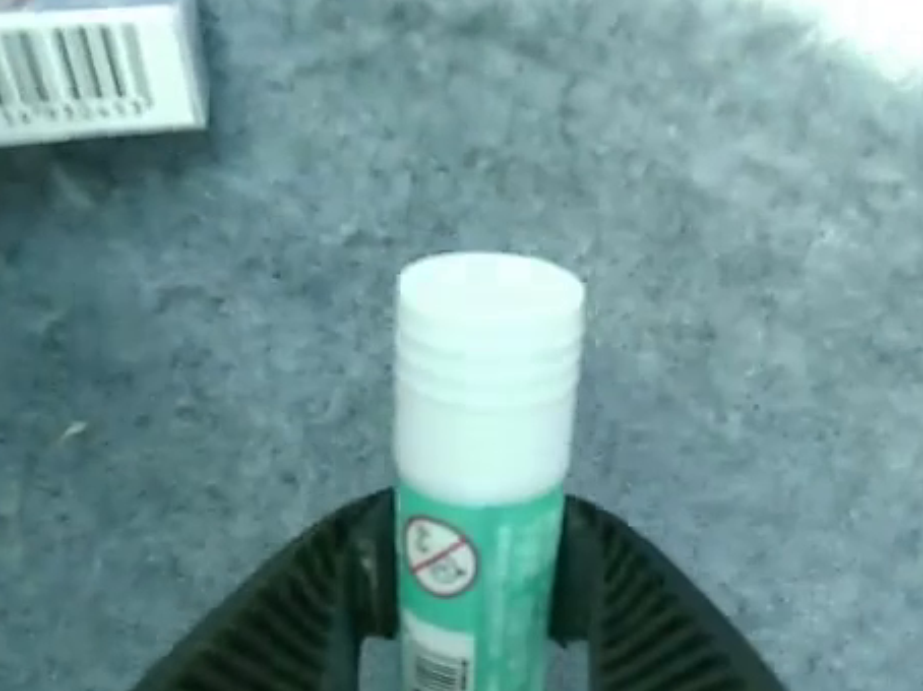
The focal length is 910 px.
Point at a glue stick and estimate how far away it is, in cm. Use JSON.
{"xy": [490, 322], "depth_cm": 10.1}
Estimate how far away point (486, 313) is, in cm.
10.1
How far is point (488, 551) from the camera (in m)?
0.111
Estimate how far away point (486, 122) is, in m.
0.131
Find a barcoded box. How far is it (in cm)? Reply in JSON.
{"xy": [98, 61], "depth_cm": 11.4}
